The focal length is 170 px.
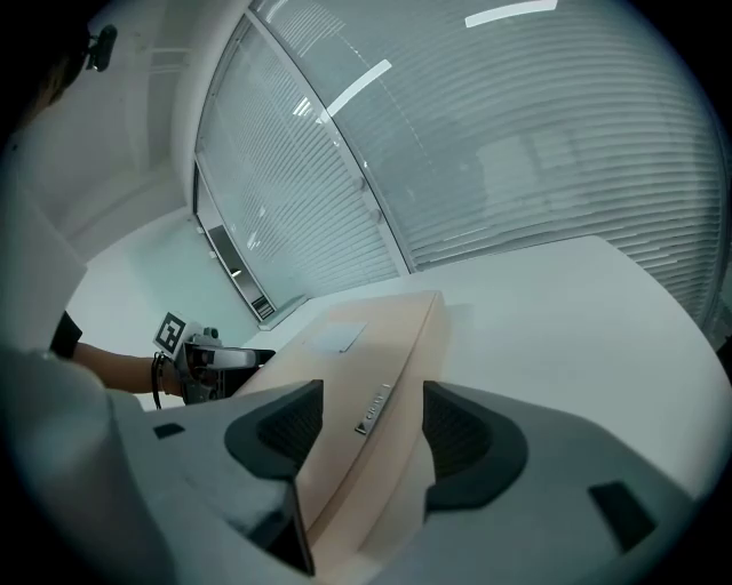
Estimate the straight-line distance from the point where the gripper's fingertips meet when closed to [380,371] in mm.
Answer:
42

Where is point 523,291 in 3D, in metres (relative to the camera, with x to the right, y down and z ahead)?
(0.238, -0.003, 0.212)

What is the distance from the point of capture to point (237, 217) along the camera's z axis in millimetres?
873

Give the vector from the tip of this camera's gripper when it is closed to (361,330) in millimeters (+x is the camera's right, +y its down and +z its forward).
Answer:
(0, -8, 102)

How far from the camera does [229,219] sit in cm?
94.3

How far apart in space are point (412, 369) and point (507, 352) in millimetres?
118

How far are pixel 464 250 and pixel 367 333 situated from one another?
340mm

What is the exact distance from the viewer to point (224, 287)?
165.4 centimetres

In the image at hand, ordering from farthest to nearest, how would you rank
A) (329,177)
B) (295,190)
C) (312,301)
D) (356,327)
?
(312,301), (295,190), (329,177), (356,327)

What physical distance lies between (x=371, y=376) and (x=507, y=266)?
13.09 inches

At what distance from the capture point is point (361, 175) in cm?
39.9

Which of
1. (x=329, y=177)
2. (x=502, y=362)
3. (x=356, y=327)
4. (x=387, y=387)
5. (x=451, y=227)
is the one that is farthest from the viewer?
(x=329, y=177)

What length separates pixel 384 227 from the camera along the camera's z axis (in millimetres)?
453

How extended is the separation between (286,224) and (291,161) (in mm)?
259

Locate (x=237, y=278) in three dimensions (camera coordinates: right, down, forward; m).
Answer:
(-1.535, -0.187, 1.756)

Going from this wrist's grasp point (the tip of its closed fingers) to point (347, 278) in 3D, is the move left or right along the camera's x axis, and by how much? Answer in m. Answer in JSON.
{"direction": "left", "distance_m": 0.071}

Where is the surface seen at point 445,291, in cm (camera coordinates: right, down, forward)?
(15.6, -0.4, 32.8)

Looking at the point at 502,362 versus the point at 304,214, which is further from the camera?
the point at 304,214

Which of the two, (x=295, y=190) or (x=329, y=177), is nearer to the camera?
(x=329, y=177)

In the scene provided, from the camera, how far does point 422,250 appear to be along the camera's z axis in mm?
445

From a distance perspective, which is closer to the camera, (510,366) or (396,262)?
(510,366)

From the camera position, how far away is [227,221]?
96.6 centimetres

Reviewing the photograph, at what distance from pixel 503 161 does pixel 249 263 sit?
4.519 ft

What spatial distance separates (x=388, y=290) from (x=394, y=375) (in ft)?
1.15

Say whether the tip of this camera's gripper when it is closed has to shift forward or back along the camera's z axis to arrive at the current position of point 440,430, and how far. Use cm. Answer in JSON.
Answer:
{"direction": "back", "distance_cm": 4.1}

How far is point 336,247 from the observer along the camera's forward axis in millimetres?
602

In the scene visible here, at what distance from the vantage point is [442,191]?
0.34 m
